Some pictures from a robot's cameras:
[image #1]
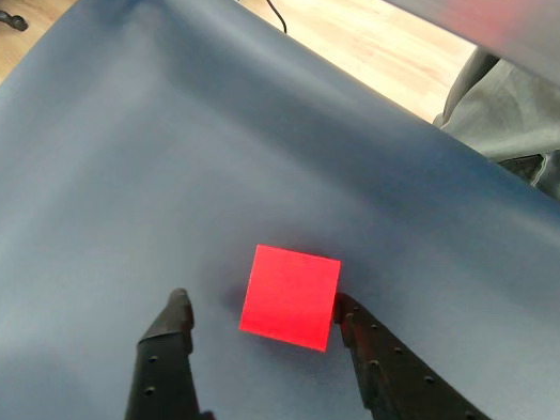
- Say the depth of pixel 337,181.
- approx. 5.8 inches
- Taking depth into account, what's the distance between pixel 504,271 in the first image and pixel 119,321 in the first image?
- approx. 8.1 inches
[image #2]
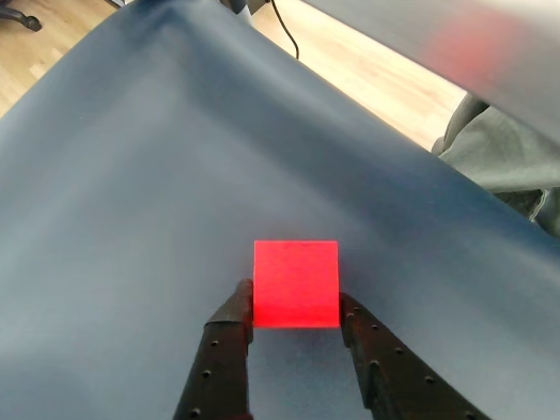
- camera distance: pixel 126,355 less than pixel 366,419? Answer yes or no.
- no
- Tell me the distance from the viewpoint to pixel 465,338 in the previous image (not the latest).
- approx. 4.9 inches
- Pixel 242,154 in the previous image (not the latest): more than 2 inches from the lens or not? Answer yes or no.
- yes
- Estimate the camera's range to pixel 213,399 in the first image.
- approx. 5.3 inches
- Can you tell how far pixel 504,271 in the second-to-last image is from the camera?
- approx. 5.0 inches
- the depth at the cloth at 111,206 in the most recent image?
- approx. 6.7 inches
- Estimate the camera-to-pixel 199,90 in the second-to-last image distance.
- approx. 6.6 inches
